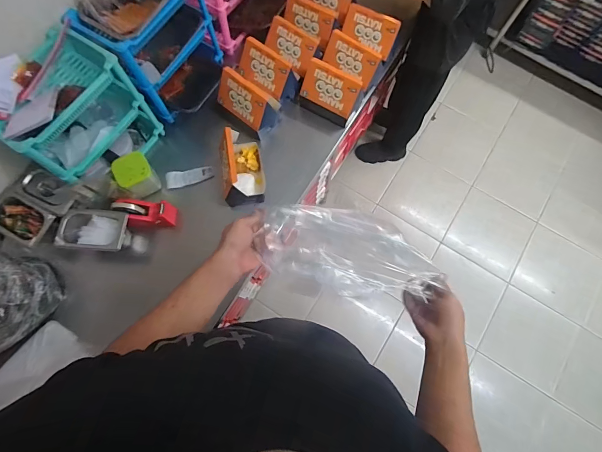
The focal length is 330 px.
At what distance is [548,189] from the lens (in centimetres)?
178.5

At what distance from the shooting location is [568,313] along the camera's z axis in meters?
1.762

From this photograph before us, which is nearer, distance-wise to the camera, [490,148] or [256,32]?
[256,32]

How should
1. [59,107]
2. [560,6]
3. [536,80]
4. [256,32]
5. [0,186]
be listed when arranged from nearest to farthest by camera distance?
[59,107] < [0,186] < [256,32] < [560,6] < [536,80]

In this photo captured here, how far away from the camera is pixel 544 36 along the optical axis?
184.8 cm

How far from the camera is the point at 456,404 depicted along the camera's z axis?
514mm

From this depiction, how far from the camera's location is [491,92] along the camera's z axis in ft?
6.334

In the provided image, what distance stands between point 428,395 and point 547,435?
1.510m

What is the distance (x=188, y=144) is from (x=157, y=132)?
5.46 inches

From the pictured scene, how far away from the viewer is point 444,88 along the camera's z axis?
77.78 inches

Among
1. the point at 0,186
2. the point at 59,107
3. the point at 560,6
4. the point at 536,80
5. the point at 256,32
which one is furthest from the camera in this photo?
the point at 536,80

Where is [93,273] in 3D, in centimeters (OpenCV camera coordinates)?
(-61.7, 14.2, 99.2)

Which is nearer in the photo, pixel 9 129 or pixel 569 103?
pixel 9 129

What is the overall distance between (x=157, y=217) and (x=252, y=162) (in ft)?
1.062

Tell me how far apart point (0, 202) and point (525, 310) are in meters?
2.166

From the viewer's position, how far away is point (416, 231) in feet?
5.943

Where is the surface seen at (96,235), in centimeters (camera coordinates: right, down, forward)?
(-54.9, 2.6, 89.6)

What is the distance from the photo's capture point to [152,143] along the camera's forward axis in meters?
1.064

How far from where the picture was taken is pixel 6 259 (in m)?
0.870

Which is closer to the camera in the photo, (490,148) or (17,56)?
(17,56)

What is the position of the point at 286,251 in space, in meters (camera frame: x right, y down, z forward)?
(-0.028, 0.048, 0.631)

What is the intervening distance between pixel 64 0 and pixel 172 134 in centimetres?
41.1

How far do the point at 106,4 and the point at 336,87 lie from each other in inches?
24.57
